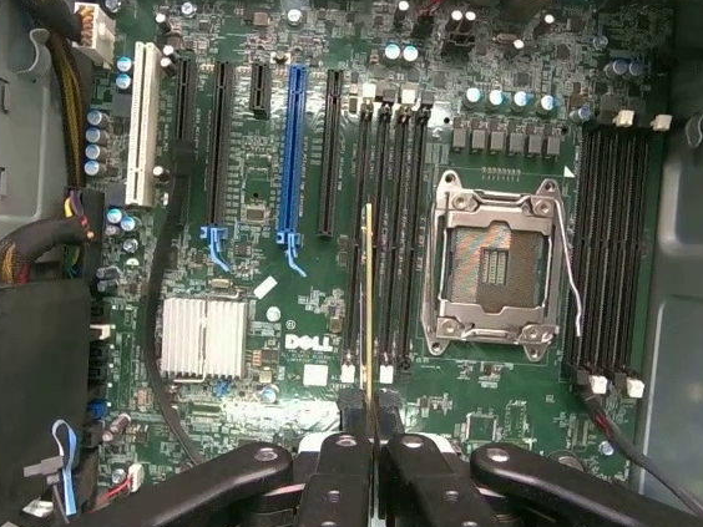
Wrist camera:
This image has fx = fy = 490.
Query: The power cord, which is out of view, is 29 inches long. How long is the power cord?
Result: The power cord is 29 inches long.
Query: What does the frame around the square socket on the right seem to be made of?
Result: Shiny metal
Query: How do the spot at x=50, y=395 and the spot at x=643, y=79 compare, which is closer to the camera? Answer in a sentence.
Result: Out of the spot at x=50, y=395 and the spot at x=643, y=79, closest to the camera is the spot at x=50, y=395.
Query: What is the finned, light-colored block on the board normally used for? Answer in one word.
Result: Cooling
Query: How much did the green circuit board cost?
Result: Can't tell from the photo
